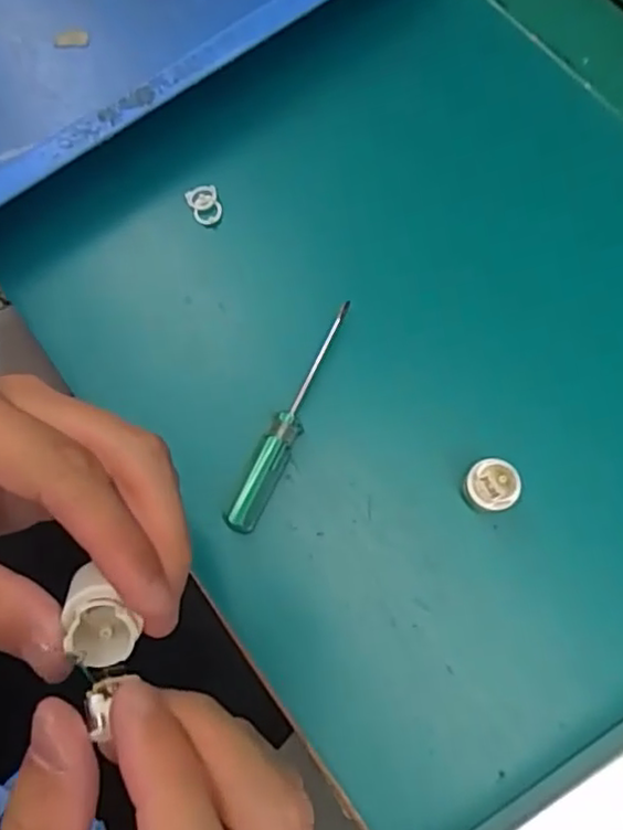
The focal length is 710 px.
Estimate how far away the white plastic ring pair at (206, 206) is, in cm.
37.3
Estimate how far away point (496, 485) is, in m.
0.295
